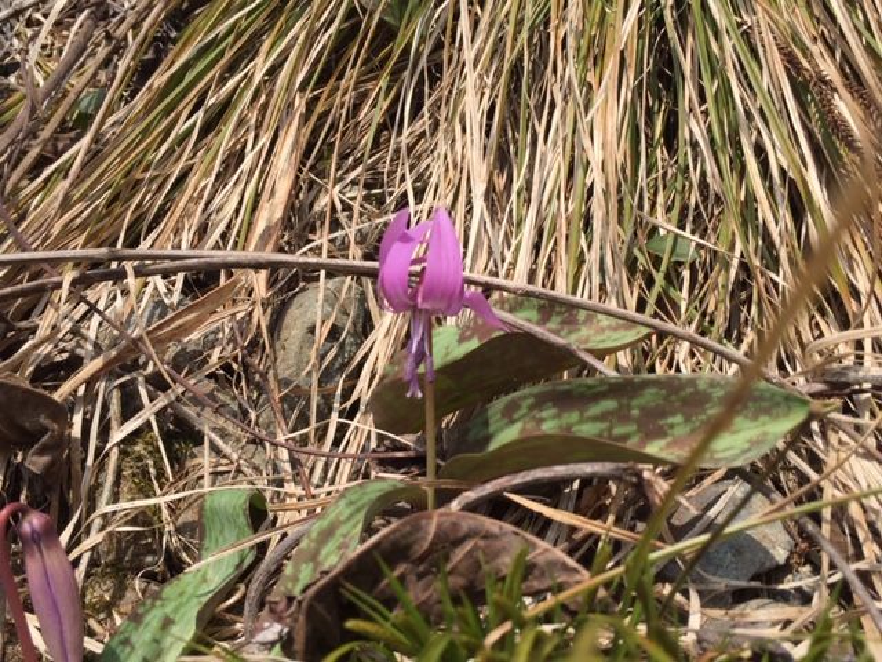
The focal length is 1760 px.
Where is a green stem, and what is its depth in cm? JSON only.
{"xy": [430, 430], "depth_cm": 50.5}
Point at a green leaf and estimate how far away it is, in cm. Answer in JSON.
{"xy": [620, 425], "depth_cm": 51.8}
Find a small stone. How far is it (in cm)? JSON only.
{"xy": [303, 344], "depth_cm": 63.2}
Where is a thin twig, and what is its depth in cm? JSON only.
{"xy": [542, 479], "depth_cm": 51.5}
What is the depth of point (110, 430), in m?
0.60
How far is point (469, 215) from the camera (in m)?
0.66
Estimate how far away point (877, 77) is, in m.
0.66
